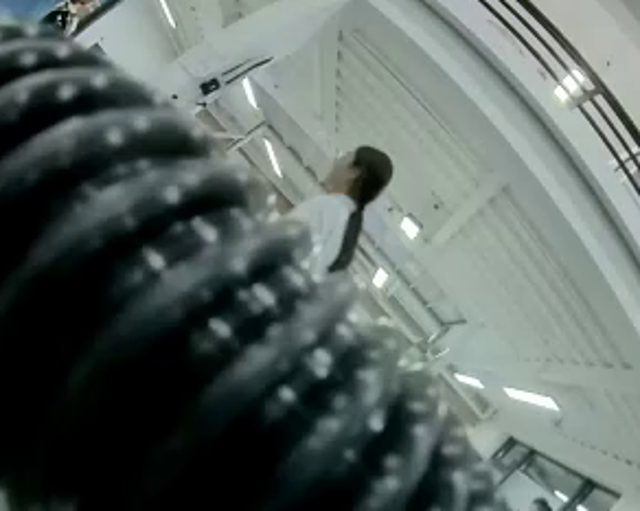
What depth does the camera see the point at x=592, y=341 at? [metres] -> ~2.16m
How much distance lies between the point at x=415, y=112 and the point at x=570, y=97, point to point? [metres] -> ~1.22m
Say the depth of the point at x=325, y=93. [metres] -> ~3.66m
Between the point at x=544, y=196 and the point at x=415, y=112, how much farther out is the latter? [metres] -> ~1.11m
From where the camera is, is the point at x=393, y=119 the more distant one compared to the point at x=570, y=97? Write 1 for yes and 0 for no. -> 1
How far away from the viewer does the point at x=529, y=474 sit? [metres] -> ~3.31m
